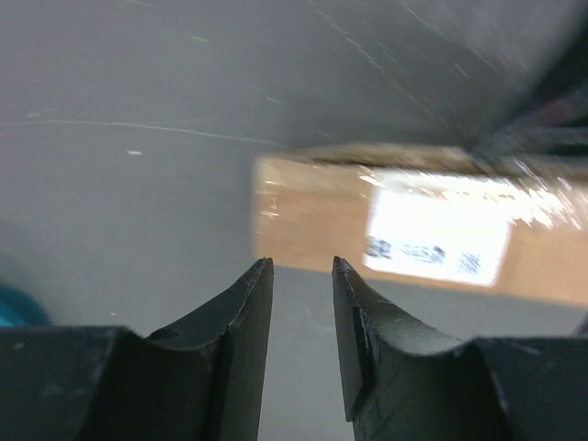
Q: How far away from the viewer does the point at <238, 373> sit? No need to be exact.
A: 0.07 metres
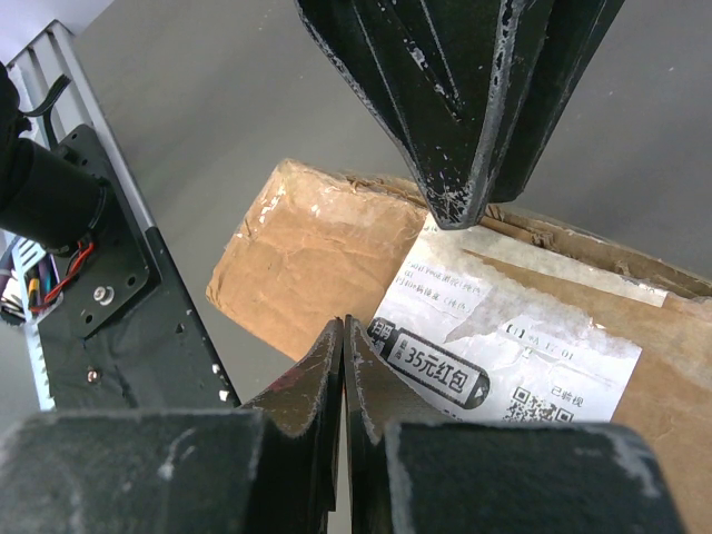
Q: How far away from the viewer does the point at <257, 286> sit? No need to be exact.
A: 0.17 metres
